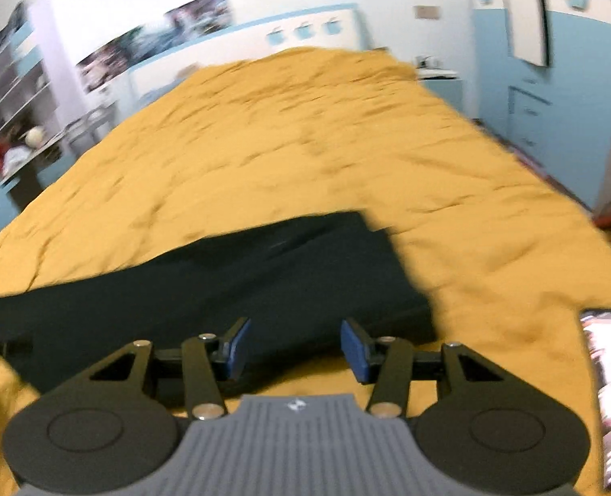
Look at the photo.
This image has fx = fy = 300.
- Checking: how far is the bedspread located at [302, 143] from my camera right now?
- 57.8 cm.
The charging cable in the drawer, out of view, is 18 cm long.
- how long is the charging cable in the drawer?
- 18 cm
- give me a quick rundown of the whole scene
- A gripper with blue-tipped fingers is over a bed with a rumpled yellow-orange cover, and a dark piece of fabric lies on it in front of the gripper. A phone-like device with a lit screen is partly in view at the right edge. Behind the bed are a white and light blue headboard, shelves on the left and blue furniture on the right.
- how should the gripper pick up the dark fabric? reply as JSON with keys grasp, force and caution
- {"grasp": "pinch a raised fold or a free edge", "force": "light to moderate", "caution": "don't grab the bedding underneath along with it"}
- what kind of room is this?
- It's a bedroom.
